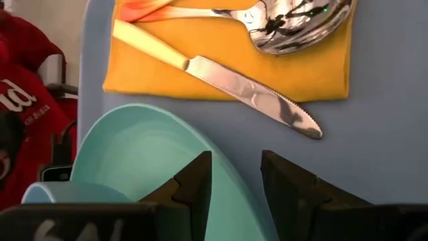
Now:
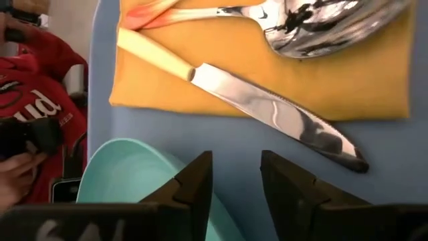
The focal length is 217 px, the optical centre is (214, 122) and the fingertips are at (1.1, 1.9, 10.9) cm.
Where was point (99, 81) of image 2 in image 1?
[92, 69]
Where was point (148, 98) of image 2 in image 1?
[144, 84]
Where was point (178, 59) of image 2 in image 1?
[173, 51]
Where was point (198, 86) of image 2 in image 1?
[193, 75]
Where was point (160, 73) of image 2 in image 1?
[156, 63]
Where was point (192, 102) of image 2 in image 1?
[187, 89]
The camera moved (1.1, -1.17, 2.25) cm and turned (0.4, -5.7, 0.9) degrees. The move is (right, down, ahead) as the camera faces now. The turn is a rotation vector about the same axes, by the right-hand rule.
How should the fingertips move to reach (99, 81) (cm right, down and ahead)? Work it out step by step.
Match in image 1: (92, 69)
Lens distortion: small
Corrected for the turn = (92, 69) rotated by (-0.4, 5.7, -0.9) degrees = (118, 75)
Parallax in x = 118 - 99 = 19 px
Pixels from centre = 118 - 214 = -96 px
Depth = (focal length × move right - pixels from centre × move ahead) / parallax = (217 × 1.1 - (-96) × 2.25) / 19 = (238.7 - (-216)) / 19 = 454.7 / 19 = 23.9 cm
Right of the camera ≈ -12.8 cm
Down from the camera ≈ -4.6 cm
Offset = (right, down, depth) - fingertips = (-12.8, -4.6, 23.9) - (1.1, 1.9, 10.9) = (-13.9, -6.5, 13.0) cm
Between the fingers? no
